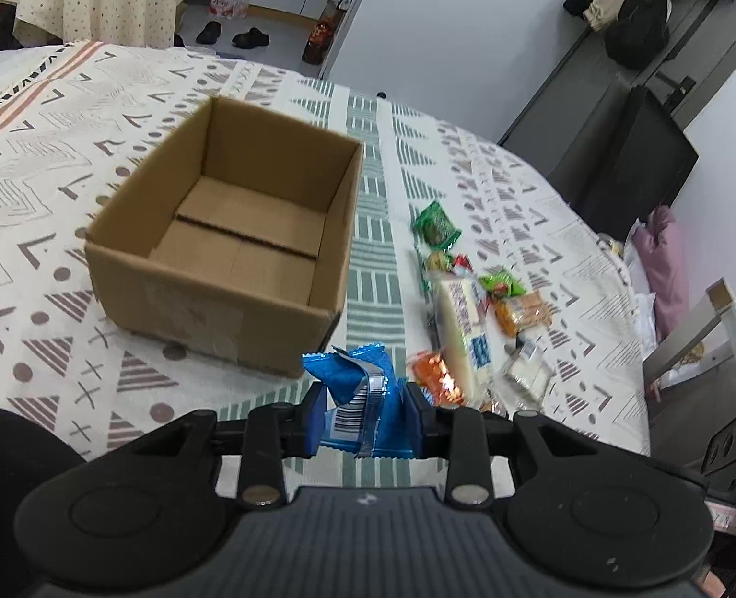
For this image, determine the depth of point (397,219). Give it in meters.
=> 0.423 meters.
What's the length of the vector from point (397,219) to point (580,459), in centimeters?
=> 38.3 centimeters.
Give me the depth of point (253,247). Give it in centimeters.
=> 31.0 centimeters.
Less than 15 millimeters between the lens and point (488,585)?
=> No.
